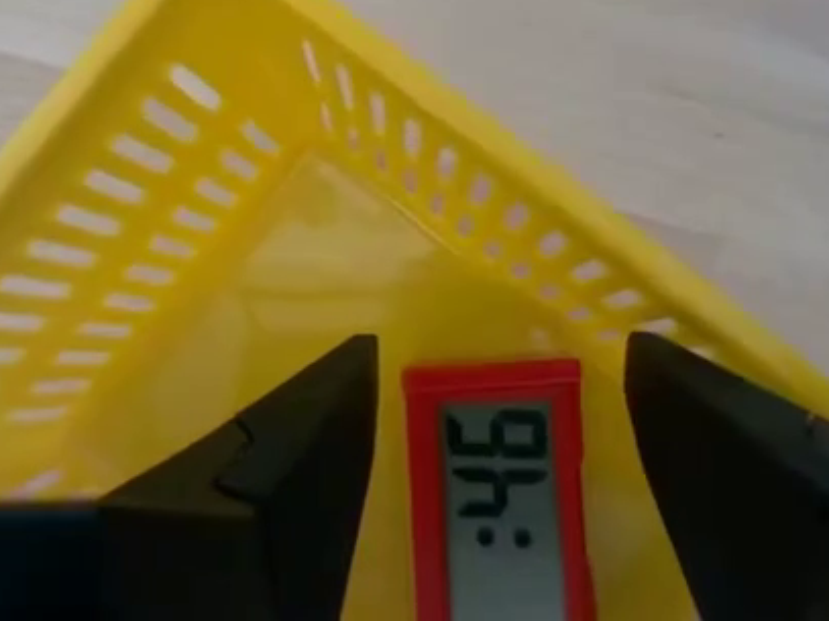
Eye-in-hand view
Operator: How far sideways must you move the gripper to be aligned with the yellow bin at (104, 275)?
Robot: It comes to 7.6cm to the left.
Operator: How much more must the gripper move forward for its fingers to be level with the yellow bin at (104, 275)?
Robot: Approx. 2.1cm.
